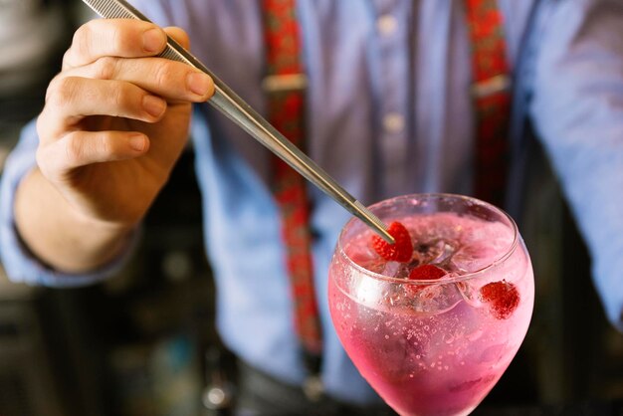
What's the raspberry near x=398, y=245's width? I need it in millimeters.
21 millimeters
Could you tell me how long the glass rim is in the real world?
1) 47 millimeters
2) 24 millimeters
3) 13 millimeters
4) 89 millimeters
4)
What does the suspender clip near x=491, y=86 measure lengthwise?
1) 13 millimeters
2) 20 millimeters
3) 33 millimeters
3)
How far back from the lens is the suspender clip near x=491, y=86?
1) 985 millimeters
2) 509 millimeters
1)
How far into the scene is the glass rim, counting from the camera?
1) 156 millimeters
2) 596 millimeters
3) 305 millimeters
2)
